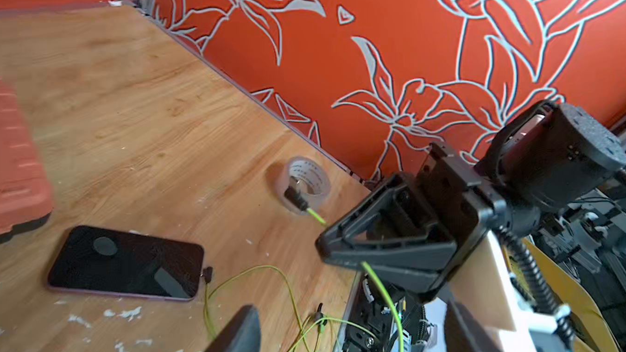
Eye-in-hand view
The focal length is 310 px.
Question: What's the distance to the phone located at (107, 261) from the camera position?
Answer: 356 mm, roughly.

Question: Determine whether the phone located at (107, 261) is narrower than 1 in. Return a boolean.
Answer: False

